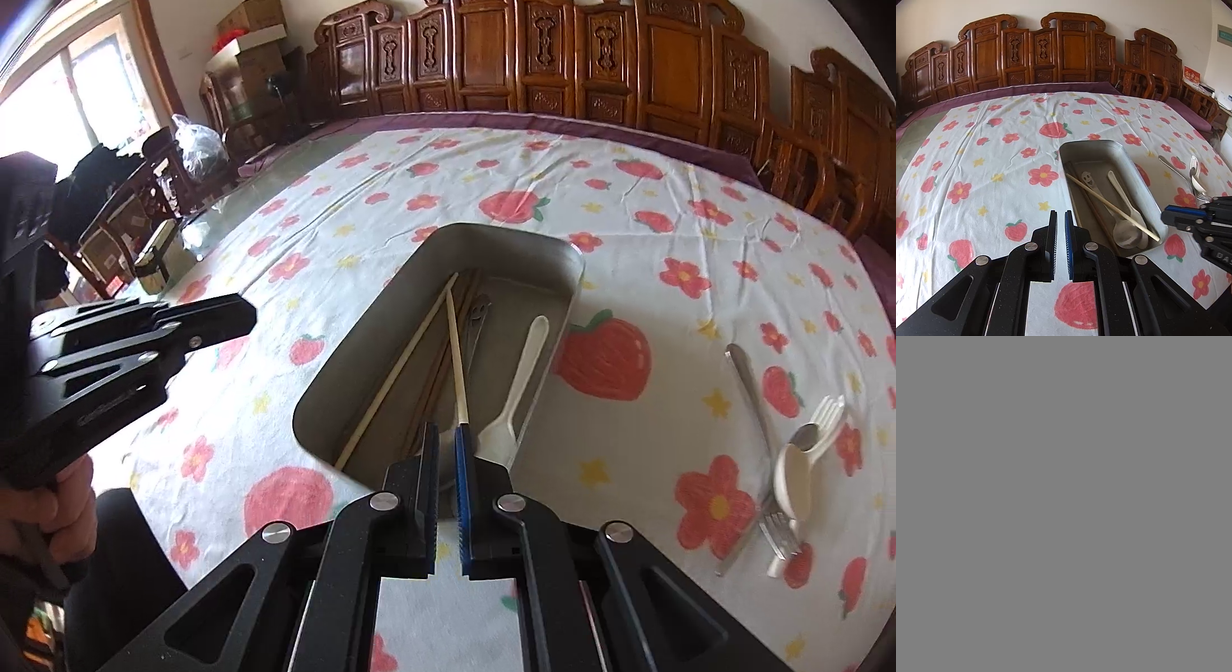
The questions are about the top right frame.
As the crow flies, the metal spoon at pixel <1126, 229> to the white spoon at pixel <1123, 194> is seventy-four millimetres.
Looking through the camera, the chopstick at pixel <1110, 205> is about two hundred thirty-two millimetres away.
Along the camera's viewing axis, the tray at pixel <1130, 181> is two hundred sixty-three millimetres out.
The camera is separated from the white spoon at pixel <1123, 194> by two hundred fifty-nine millimetres.
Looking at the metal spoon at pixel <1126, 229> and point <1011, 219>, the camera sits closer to the metal spoon at pixel <1126, 229>.
